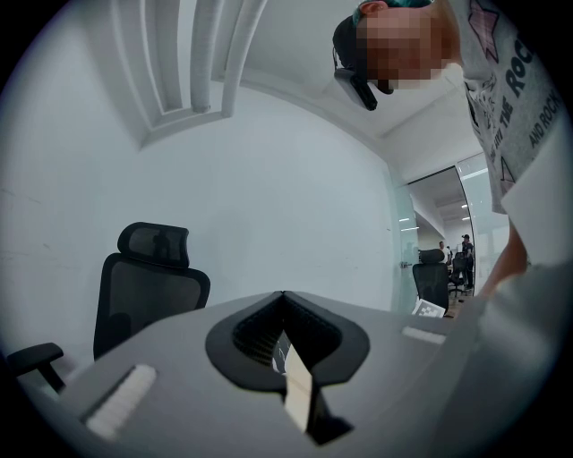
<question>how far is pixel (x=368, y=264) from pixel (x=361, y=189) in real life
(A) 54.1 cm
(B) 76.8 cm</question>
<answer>(B) 76.8 cm</answer>
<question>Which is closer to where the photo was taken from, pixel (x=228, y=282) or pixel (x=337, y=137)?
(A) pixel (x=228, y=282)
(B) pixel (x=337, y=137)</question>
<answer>(A) pixel (x=228, y=282)</answer>
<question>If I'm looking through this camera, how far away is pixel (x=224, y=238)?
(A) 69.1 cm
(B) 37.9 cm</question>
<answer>(A) 69.1 cm</answer>
